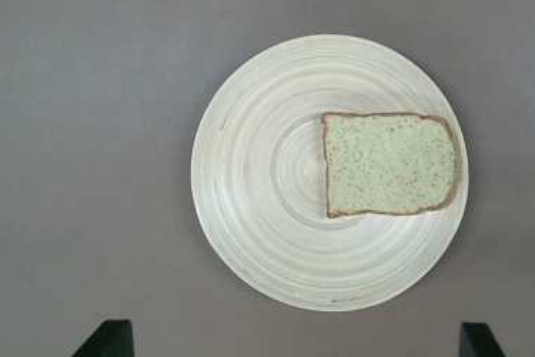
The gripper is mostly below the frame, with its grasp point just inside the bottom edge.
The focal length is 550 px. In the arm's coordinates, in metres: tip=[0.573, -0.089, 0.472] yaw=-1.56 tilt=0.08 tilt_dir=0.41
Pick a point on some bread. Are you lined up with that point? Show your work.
Bread: at (391, 162)
Going straight down, the gripper lands at: (335, 196)
Offset right in the picture ≈ 0.060 m
Offset up in the picture ≈ 0.037 m
Picture right, in the arm's axes = (cos(yaw), sin(yaw)) = (cos(-1.56), sin(-1.56)) = (0.011, -1.000)
Picture up, in the arm's axes = (-sin(yaw), cos(yaw)) = (1.000, 0.011)
Move = offset right × picture right + offset up × picture up = 0.060 × (0.011, -1.000) + 0.037 × (1.000, 0.011) = (0.038, -0.060) m
New position = tip + move = (0.573, -0.089) + (0.038, -0.060) = (0.611, -0.149) m
Distance to move = √(0.038² + (-0.060)²) = 0.071 m
Lined up (within 0.02 m)? 0.071 ≥ 0.02, so no
